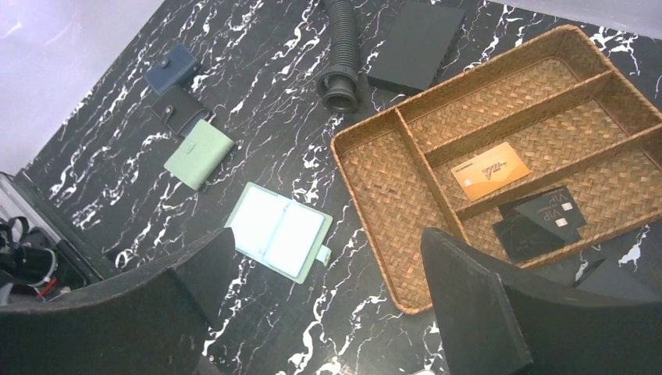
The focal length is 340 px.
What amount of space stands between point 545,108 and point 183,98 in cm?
58.5

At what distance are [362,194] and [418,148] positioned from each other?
0.354 feet

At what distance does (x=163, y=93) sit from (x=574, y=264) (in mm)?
711

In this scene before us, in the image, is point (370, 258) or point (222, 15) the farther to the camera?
point (222, 15)

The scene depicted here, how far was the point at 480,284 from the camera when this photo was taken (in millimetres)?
90

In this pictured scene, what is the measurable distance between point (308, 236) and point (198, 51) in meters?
0.477

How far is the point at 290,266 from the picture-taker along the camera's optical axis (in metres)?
0.476

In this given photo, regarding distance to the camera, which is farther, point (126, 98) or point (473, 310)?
point (126, 98)

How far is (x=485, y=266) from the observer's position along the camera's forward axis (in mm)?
95

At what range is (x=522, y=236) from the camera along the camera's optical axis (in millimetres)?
415

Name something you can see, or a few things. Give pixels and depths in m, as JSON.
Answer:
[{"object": "navy pouch", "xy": [170, 66], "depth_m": 0.665}, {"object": "wicker tray", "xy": [367, 180], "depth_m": 0.498}, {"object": "tan-orange credit card", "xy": [490, 169], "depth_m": 0.454}]

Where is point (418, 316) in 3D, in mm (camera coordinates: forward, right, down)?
(420, 108, 155)

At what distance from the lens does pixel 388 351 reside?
41.5 centimetres

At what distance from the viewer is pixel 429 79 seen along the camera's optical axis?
50.0 centimetres

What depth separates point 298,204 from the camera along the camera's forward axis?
1.674ft

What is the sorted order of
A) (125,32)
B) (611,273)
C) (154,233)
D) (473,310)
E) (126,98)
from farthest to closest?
1. (125,32)
2. (126,98)
3. (154,233)
4. (611,273)
5. (473,310)

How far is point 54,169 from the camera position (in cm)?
69.1

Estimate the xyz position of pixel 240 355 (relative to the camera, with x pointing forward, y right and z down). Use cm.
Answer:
(46.2, -12.6, 22.5)
